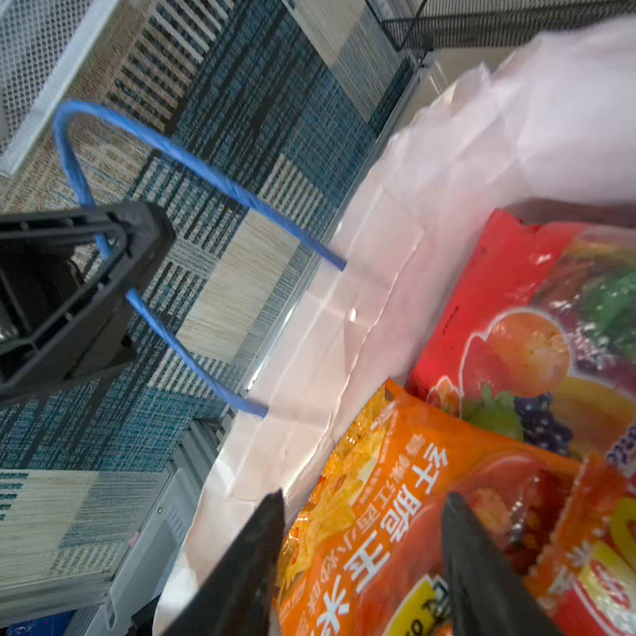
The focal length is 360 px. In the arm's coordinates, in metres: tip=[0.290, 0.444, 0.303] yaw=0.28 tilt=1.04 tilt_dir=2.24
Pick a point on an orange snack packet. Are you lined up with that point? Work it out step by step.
Orange snack packet: pixel (358, 581)
Where the gripper would land if lowered vertically: (427, 513)
Error right in the image ≈ -0.029 m
Error up in the image ≈ -0.021 m
Image right, in the arm's axes = (cos(yaw), sin(yaw)) = (cos(0.28), sin(0.28)) = (0.961, 0.276)
Image up, in the arm's axes = (-sin(yaw), cos(yaw)) = (-0.276, 0.961)
Move = error right · image right + error up · image up = -0.029 · (0.961, 0.276) + (-0.021) · (-0.276, 0.961) = (-0.022, -0.028) m
New position = tip + move = (0.290, 0.444) + (-0.022, -0.028) = (0.268, 0.416) m
Length of the move = √((-0.022)² + (-0.028)²) = 0.036 m
Lined up (within 0.02 m)? 0.036 ≥ 0.02, so no
